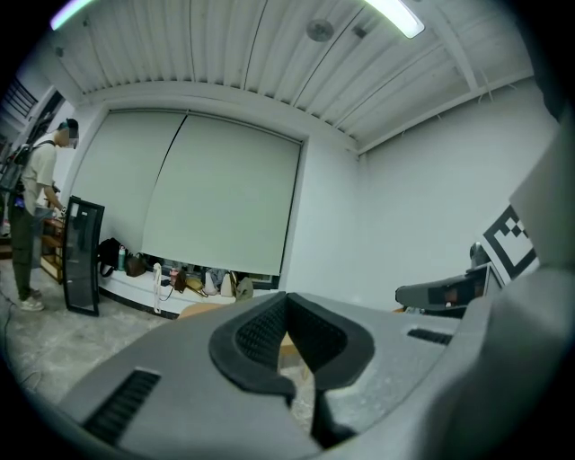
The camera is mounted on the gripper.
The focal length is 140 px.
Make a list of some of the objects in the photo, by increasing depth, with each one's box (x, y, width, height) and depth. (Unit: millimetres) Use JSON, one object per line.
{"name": "brown bag", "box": [174, 270, 12, 23], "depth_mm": 1090}
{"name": "white bag", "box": [203, 272, 15, 24], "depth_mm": 1196}
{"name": "white bag", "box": [220, 273, 14, 24], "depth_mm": 1267}
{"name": "green roller blind", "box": [143, 116, 156, 159], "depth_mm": 1500}

